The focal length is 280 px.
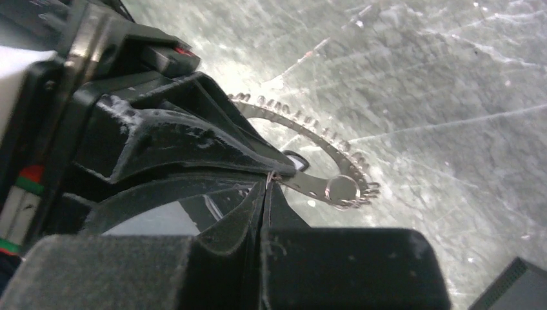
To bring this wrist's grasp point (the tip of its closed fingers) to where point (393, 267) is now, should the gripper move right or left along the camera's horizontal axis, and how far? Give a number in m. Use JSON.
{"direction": "right", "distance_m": 0.018}

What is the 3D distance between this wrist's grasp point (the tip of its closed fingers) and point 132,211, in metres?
0.07

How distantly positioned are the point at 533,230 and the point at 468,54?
22.6 centimetres

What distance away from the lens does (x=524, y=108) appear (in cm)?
31.0

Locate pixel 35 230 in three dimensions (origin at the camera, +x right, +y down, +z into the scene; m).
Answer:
(-0.072, 0.023, 0.082)

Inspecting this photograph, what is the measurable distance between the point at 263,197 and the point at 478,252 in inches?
14.77

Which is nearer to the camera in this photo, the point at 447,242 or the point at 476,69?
the point at 476,69

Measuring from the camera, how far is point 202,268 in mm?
39

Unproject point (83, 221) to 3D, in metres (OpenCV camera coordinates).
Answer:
(-0.058, 0.020, 0.082)

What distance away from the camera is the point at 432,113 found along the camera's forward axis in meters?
0.34

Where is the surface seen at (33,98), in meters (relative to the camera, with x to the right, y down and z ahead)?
(-0.061, -0.014, 0.069)

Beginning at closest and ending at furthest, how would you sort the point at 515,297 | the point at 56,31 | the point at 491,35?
1. the point at 56,31
2. the point at 491,35
3. the point at 515,297

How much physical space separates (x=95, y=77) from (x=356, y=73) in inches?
12.67

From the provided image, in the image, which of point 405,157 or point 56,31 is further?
point 405,157

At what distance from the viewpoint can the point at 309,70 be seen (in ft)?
1.20

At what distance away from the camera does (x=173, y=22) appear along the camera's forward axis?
0.40m

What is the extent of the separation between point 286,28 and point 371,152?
19.7 cm

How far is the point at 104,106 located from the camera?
7.1 centimetres

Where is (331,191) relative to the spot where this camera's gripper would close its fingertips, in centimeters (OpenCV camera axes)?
(4.1, 0.6, 3.7)

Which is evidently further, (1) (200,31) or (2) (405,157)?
(1) (200,31)

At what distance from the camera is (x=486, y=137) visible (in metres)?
0.33

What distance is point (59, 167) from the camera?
2.95 inches

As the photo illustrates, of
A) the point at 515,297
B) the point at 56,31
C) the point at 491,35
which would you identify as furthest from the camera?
the point at 515,297

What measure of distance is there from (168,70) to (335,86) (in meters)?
0.28

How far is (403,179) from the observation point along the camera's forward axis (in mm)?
363

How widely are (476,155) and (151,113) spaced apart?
1.229 feet

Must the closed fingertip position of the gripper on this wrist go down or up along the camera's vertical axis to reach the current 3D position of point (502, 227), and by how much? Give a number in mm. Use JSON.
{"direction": "down", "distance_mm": 73}
